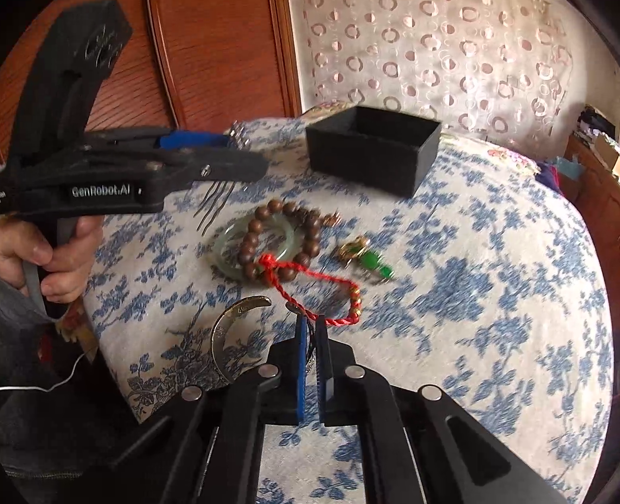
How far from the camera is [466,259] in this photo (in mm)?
173

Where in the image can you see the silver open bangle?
(229, 325)

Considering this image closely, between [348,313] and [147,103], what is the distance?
99.0 centimetres

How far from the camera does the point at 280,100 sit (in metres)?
1.22

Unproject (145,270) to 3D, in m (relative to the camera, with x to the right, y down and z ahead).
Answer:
(-0.163, 0.016, 0.203)

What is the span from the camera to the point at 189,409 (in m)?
0.05

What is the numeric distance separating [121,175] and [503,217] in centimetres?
31.0

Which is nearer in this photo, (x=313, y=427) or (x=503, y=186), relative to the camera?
(x=313, y=427)

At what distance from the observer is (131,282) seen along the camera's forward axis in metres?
0.19

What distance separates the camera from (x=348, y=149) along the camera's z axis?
235 millimetres

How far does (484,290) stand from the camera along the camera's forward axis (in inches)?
5.95

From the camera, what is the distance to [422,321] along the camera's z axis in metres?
0.14

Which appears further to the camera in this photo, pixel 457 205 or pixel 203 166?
pixel 457 205

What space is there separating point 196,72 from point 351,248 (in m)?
1.03

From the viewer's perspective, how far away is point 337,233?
8.20 inches

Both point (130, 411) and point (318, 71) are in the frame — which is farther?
point (318, 71)

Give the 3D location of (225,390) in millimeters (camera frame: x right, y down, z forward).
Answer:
(-27, 43, 65)

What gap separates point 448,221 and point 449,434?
20.6cm
